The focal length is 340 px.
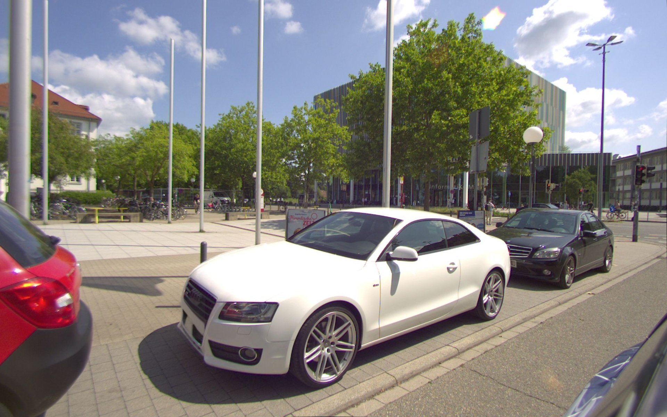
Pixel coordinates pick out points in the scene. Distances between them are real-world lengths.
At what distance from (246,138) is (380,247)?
3701 centimetres

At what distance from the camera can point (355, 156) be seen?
752 inches

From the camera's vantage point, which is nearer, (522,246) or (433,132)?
(522,246)

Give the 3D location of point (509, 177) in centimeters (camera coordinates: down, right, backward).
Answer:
(-505, 3491, -6669)

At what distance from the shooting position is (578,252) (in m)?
6.51

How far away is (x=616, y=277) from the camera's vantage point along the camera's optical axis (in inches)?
295

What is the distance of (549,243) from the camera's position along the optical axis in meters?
6.46

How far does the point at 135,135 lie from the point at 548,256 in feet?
81.4

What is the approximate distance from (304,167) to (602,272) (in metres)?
23.6

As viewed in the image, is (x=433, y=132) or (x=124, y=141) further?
(x=124, y=141)

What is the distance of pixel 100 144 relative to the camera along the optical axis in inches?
1025

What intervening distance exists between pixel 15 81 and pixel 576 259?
8.51 meters

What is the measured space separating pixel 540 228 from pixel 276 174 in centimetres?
3472

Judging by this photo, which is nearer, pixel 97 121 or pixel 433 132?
pixel 433 132

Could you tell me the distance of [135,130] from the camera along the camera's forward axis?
23.7m

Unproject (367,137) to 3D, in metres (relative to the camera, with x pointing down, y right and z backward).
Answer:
(-3.68, 2.21, -19.79)

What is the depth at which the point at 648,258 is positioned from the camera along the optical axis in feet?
33.5

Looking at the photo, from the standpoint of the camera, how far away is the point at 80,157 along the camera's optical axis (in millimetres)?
19848

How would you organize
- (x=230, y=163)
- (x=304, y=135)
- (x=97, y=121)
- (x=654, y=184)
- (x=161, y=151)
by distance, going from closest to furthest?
1. (x=161, y=151)
2. (x=304, y=135)
3. (x=230, y=163)
4. (x=97, y=121)
5. (x=654, y=184)

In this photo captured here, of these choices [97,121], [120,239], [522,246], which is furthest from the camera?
[97,121]

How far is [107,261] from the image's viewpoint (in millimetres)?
7859

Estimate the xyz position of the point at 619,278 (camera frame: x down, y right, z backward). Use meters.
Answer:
(1.53, 6.21, -7.37)

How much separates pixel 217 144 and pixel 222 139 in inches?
50.7
